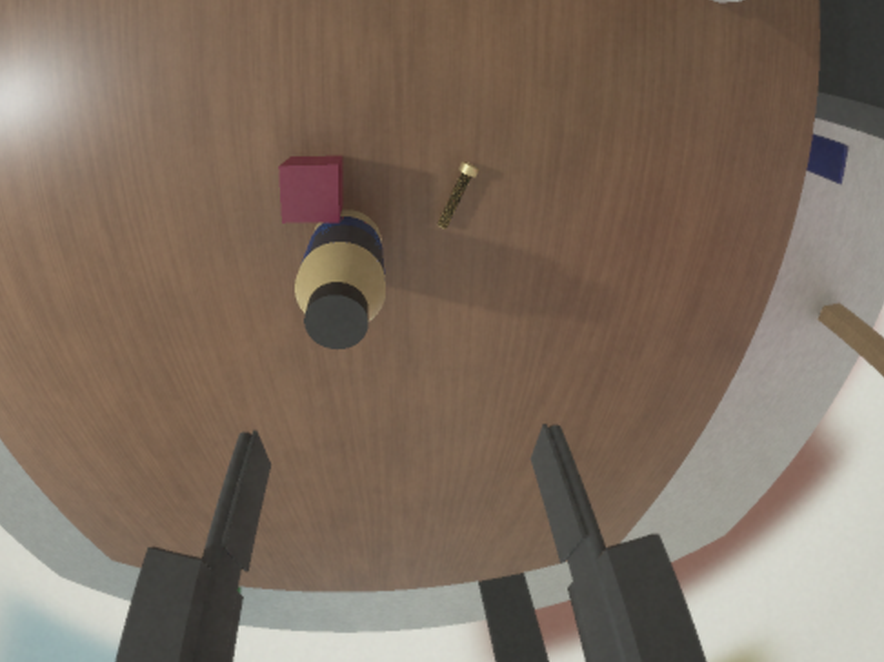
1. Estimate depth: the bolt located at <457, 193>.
9.7 inches.
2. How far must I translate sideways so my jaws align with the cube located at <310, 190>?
Left 1.9 inches.
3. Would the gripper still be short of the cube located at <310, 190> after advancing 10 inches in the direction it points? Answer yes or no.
No.
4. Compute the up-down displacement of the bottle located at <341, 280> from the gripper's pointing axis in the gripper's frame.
Up 0.4 inches.
